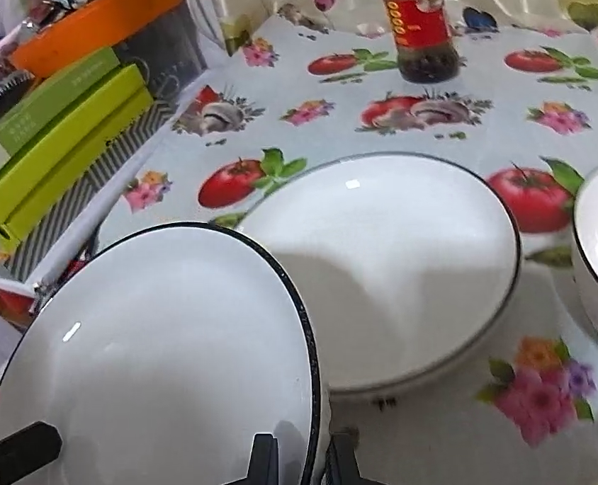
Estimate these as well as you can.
[request] Please report the distance between the lens and the surface at 332,109. Use cm.
[reply] Somewhere near 43.1 cm.
[request] Camera-wise, the surface at 374,159 or the surface at 64,231, which is closer?
[reply] The surface at 374,159, I think.
[request] What's the depth of the surface at 65,1 in this frame? Use cm.
[reply] Close to 49.2 cm.
[request] Camera distance of the surface at 232,183? Use cm.
[reply] About 38.9 cm.
[request] How far back from the lens is the surface at 579,34? Use cm.
[reply] Somewhere near 43.2 cm.
[request] distance camera the surface at 258,456
Use cm.
[reply] Estimated at 9.6 cm.
